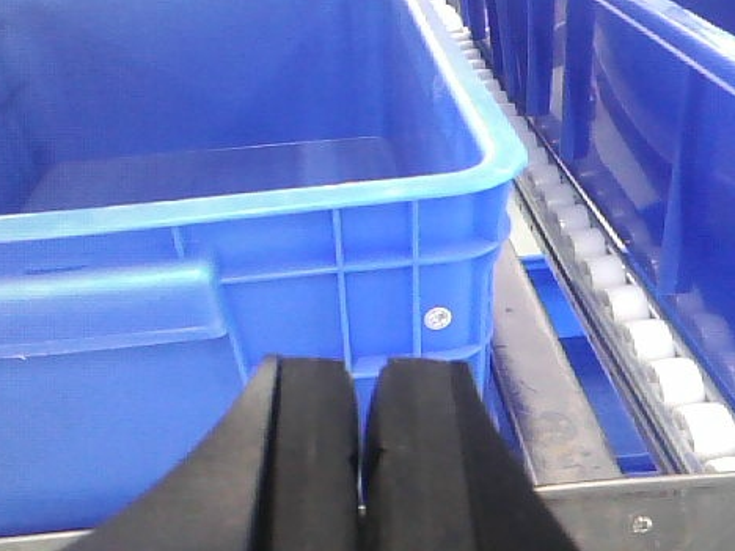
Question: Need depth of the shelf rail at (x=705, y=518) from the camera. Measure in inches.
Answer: 13.0

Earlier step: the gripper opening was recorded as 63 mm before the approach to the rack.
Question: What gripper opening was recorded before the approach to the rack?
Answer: 63 mm

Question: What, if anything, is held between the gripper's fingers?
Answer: Nothing is visibly held.

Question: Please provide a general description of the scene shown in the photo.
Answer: The photo shows blue plastic containers on a rack with metal rails and a row of small white rollers. The container on the left is open at the top and appears empty in the visible portion. Two dark gripper fingers extend into view from the bottom edge.

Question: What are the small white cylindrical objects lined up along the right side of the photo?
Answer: Rollers on a track

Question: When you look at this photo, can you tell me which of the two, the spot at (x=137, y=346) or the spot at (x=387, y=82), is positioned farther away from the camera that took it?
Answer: spot at (x=387, y=82)

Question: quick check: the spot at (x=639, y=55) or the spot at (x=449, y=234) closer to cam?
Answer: spot at (x=449, y=234)

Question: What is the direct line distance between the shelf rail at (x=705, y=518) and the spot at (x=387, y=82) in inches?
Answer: 16.4

